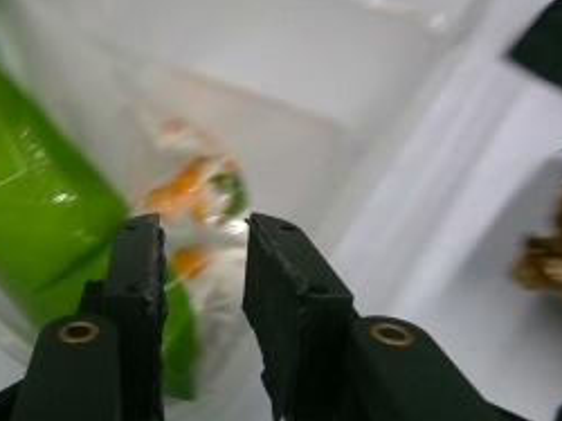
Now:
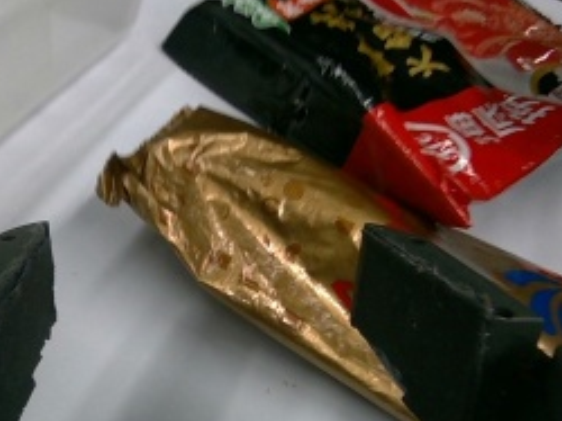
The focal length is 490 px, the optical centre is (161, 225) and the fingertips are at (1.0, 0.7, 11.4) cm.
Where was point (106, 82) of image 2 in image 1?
[451, 113]
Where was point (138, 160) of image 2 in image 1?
[561, 241]
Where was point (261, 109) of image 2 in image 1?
out of view
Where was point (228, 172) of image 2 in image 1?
out of view
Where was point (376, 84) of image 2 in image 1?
out of view
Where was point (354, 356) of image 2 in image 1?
out of view
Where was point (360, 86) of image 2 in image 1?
out of view
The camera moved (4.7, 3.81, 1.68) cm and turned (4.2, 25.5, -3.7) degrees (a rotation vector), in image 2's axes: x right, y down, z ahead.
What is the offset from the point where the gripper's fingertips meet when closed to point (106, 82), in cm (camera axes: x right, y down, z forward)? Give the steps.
Match in image 1: (451, 113)
Lens distortion: small
With the camera's turn undone = (451, 113) rotated by (-4.2, -25.5, 3.7) degrees = (208, 173)
Parallax in x = 208 - 106 = 102 px
Pixels from centre = 208 - 161 = 47 px
Depth = (focal length · move right - pixels from centre · move ahead) / parallax = (490 · 4.7 - 47 · 1.68) / 102 = (2303 - 78.96) / 102 = 2224.04 / 102 = 21.8 cm
Right of the camera = (x - centre x) · depth / focal length = (106 - 161) · 21.8 / 490 = -2.4 cm
Down from the camera = (y - centre y) · depth / focal length = (82 - 225) · 21.8 / 490 = -6.4 cm
From the fingertips = (right, down, depth) - fingertips = (-2.4, -6.4, 21.8) - (1.0, 0.7, 11.4) = (-3.4, -7.1, 10.4) cm
Between the fingers? no
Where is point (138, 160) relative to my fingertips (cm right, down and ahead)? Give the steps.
Match in image 1: (561, 241)
Lens distortion: small
With the camera's turn undone = (561, 241) rotated by (-4.2, -25.5, 3.7) degrees = (280, 285)
Parallax in x = 280 - 138 = 142 px
Pixels from centre = 280 - 161 = 119 px
Depth = (focal length · move right - pixels from centre · move ahead) / parallax = (490 · 4.7 - 119 · 1.68) / 142 = (2303 - 199.92) / 142 = 2103.08 / 142 = 14.8 cm
Right of the camera = (x - centre x) · depth / focal length = (138 - 161) · 14.8 / 490 = -0.7 cm
Down from the camera = (y - centre y) · depth / focal length = (160 - 225) · 14.8 / 490 = -2.0 cm
From the fingertips = (right, down, depth) - fingertips = (-0.7, -2.0, 14.8) - (1.0, 0.7, 11.4) = (-1.7, -2.7, 3.4) cm
Between the fingers? no
